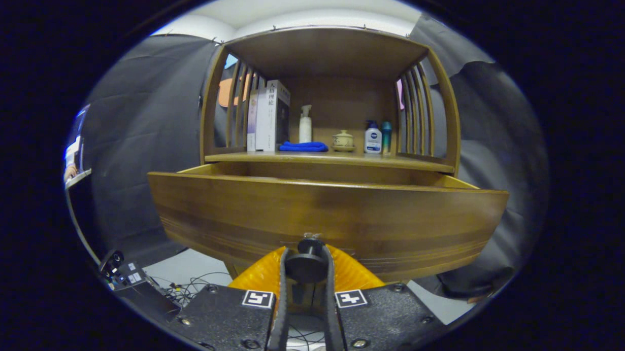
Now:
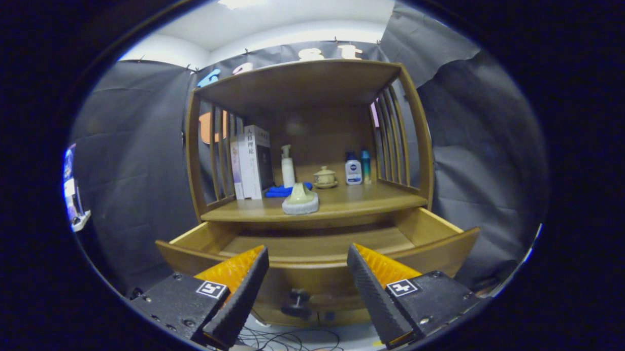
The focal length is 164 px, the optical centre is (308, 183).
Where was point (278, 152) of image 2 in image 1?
[298, 112]
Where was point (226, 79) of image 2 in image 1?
[256, 36]
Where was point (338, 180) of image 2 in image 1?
[356, 147]
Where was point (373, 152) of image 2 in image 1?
[395, 127]
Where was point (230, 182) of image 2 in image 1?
[243, 133]
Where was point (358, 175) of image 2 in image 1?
[377, 144]
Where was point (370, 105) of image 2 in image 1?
[396, 82]
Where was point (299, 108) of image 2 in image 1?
[325, 74]
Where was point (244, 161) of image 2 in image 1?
[262, 112]
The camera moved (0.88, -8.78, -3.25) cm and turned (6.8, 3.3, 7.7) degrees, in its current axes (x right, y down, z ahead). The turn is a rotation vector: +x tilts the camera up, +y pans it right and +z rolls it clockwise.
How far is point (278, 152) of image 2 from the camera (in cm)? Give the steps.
In image 1: (298, 112)
Lens distortion: too large to triangulate
Depth ~ 63.8 cm
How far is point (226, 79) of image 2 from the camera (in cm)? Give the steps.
In image 1: (256, 36)
Lens distortion: too large to triangulate
Depth ~ 30.2 cm
